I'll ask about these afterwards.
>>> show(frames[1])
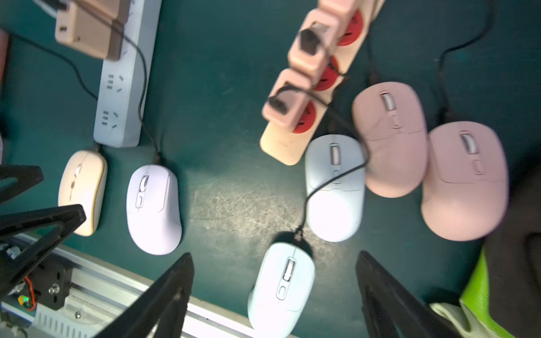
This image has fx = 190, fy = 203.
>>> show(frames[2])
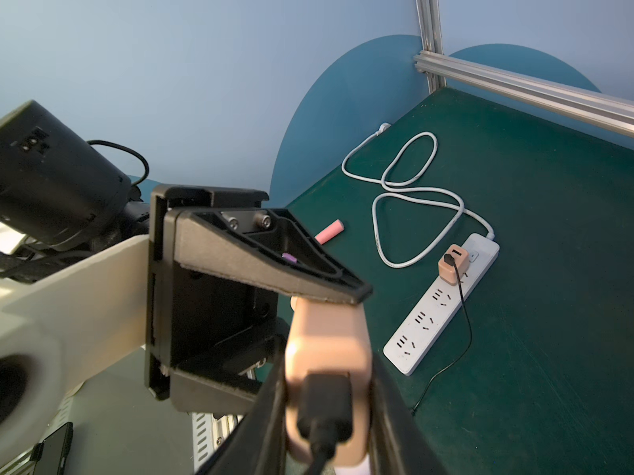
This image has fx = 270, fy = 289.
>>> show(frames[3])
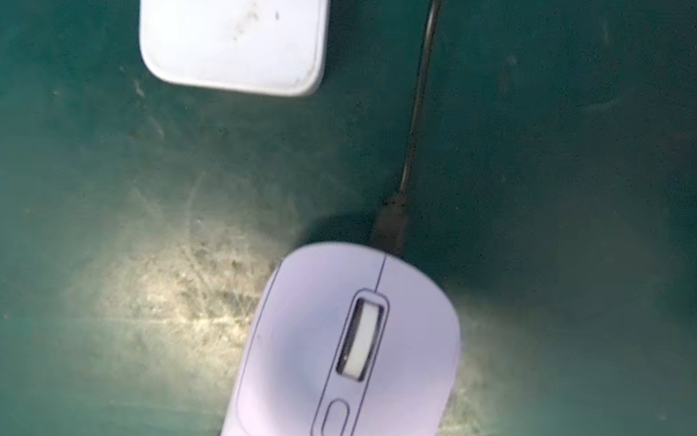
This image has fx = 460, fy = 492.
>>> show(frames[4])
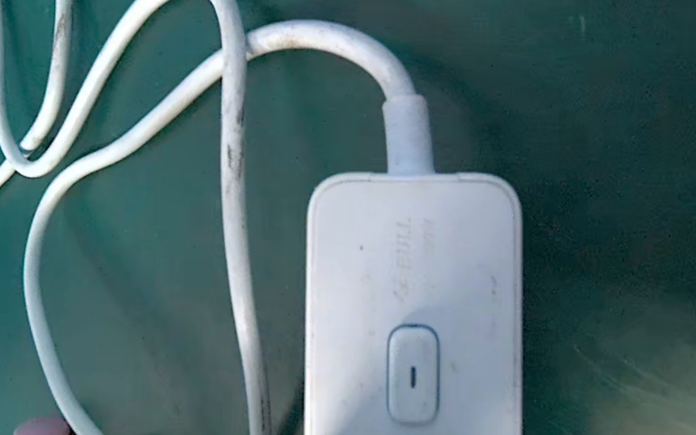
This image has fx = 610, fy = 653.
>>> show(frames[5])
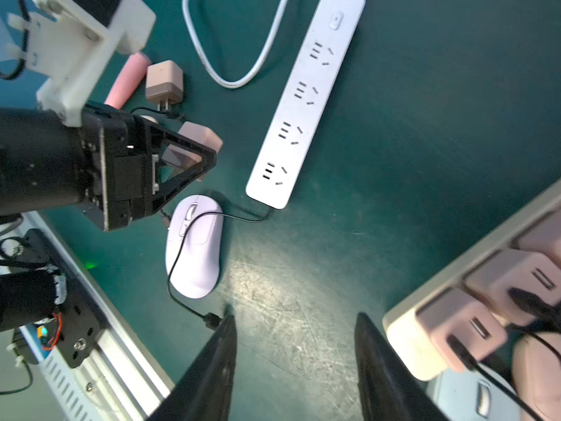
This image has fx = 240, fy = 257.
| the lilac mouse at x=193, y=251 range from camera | 0.264m |
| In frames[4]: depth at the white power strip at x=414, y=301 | 0.108m |
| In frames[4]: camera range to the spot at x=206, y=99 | 0.218m |
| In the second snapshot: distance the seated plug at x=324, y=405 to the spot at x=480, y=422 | 0.373m |
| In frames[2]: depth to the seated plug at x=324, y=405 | 0.069m |
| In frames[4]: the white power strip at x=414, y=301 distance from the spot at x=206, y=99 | 0.137m |
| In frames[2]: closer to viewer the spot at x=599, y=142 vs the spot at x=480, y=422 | the spot at x=480, y=422 |
